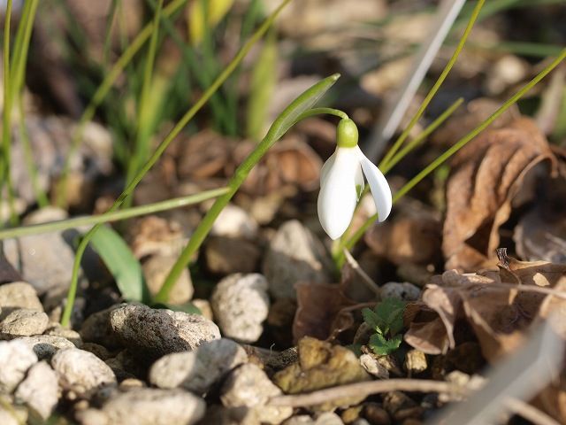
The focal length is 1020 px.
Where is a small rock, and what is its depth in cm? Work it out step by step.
Position in the image: (160, 330)
Opposite edges: (110, 325), (219, 335)
Size in the image = sqrt((219 - 110)**2 + (335 - 325)**2) = 109 px
Real size ~ 2.4 cm
Depth = focal length * real size / size in the image = 1020 * 2.4 / 109 = 22.5 cm
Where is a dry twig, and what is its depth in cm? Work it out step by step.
Position in the image: (369, 391)
Opposite edges: (270, 400), (466, 388)
Size in the image = sqrt((466 - 270)**2 + (400 - 388)**2) = 196 px
Real size ~ 3.8 cm
Depth = focal length * real size / size in the image = 1020 * 3.8 / 196 = 19.8 cm
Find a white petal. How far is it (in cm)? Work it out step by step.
Position in the image: (339, 193)
Opposite edges: (331, 238), (347, 148)
Size in the image = sqrt((347 - 331)**2 + (238 - 148)**2) = 91 px
Real size ~ 1.9 cm
Depth = focal length * real size / size in the image = 1020 * 1.9 / 91 = 21.3 cm
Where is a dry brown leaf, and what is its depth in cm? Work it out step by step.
Position in the image: (488, 190)
Opposite edges: (449, 268), (523, 118)
Size in the image = sqrt((523 - 449)**2 + (268 - 118)**2) = 167 px
Real size ~ 4.4 cm
Depth = focal length * real size / size in the image = 1020 * 4.4 / 167 = 26.9 cm
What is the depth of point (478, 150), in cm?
27.6
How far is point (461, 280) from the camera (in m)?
0.223
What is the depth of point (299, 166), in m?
0.329
